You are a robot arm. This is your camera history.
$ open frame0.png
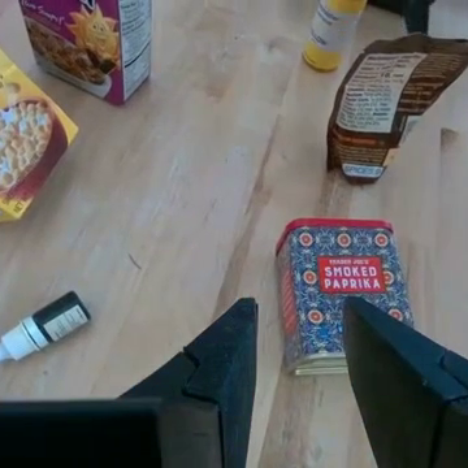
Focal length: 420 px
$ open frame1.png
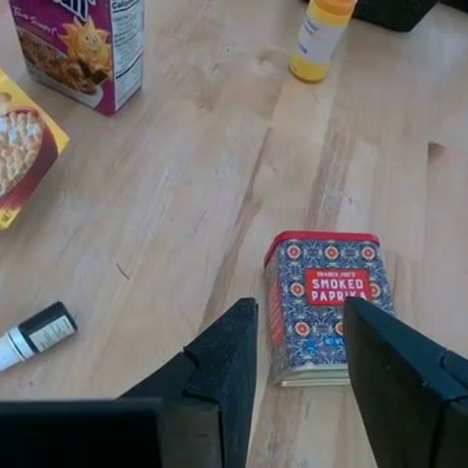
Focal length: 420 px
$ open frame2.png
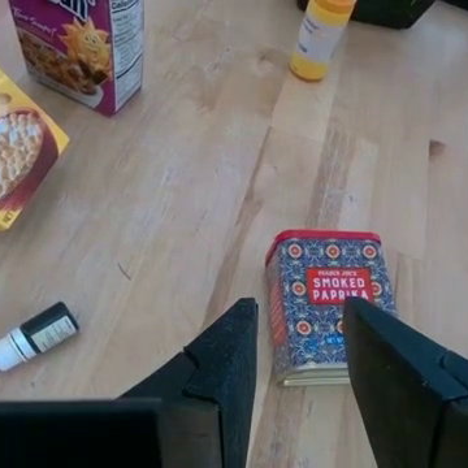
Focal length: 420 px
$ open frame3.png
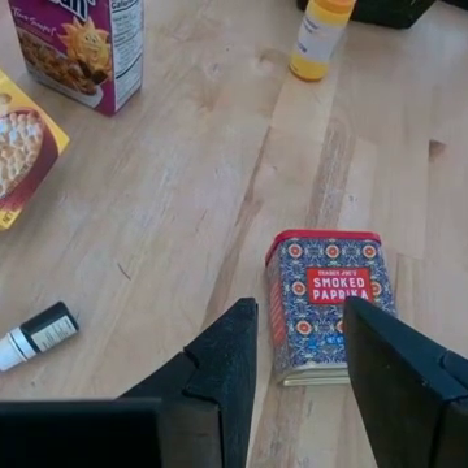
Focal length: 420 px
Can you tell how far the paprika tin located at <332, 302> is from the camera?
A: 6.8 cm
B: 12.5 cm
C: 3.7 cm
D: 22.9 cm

D

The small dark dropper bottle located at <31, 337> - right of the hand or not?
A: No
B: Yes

A

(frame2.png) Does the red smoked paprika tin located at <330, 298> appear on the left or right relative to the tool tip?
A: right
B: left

A

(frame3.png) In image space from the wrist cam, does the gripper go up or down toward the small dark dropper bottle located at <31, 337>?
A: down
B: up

A

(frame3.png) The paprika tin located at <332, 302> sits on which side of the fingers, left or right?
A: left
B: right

B

